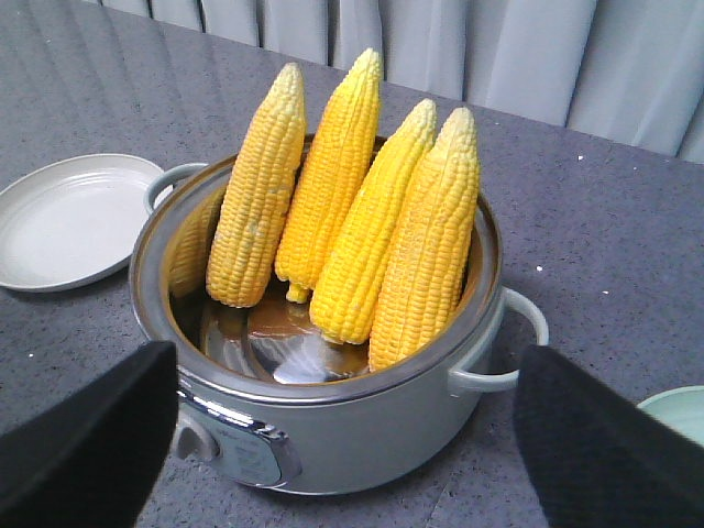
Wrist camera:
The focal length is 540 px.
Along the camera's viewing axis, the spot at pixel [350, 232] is 15 inches out.
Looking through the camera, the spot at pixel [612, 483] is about 3 inches away.
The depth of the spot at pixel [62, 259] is 21 inches.
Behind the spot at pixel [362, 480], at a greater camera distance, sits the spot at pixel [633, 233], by 8 inches.
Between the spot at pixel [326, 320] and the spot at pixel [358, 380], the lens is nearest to the spot at pixel [358, 380].
